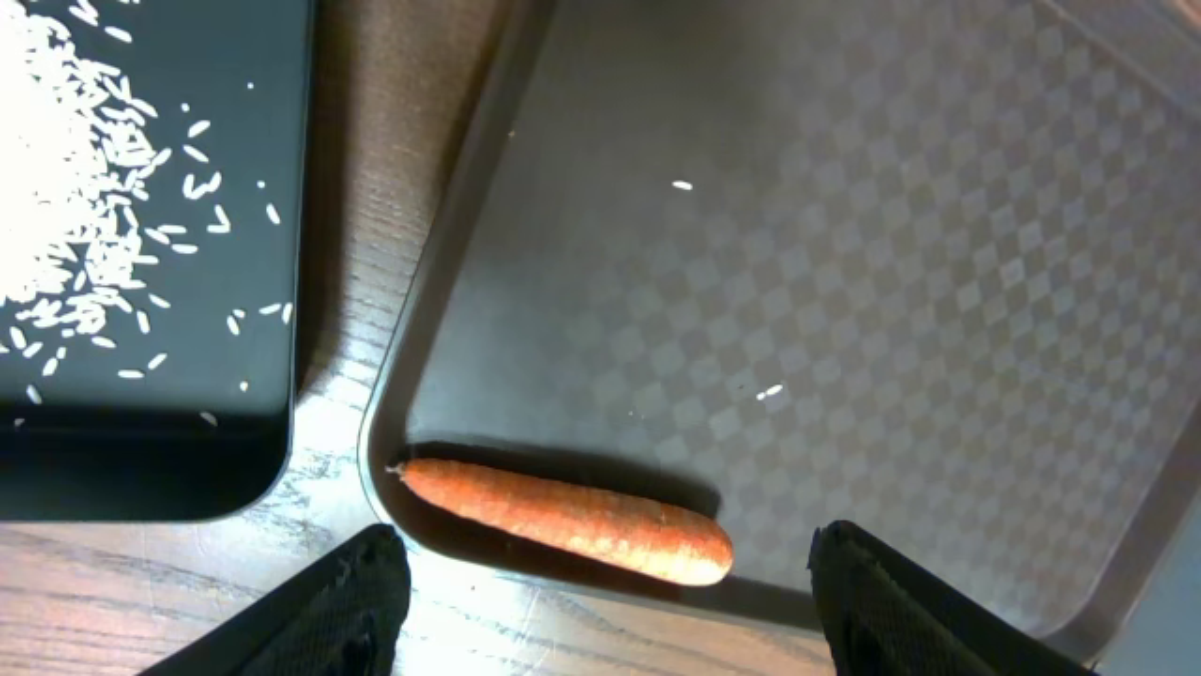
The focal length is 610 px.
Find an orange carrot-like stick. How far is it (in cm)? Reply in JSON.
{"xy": [652, 537], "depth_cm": 22.7}
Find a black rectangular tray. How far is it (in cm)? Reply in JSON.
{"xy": [802, 303], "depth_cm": 24.7}
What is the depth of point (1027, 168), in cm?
26.0
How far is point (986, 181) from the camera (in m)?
0.26
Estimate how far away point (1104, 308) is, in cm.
29.0
